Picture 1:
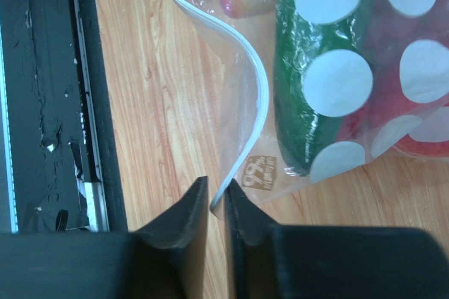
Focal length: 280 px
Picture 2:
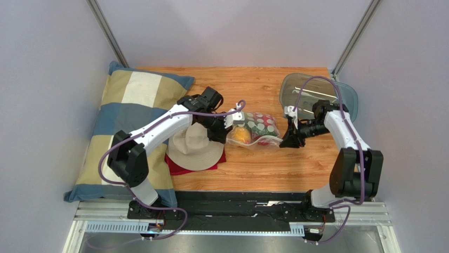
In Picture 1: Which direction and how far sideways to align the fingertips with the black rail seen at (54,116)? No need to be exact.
8 inches left

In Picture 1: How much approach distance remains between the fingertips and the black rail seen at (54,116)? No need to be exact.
7 inches

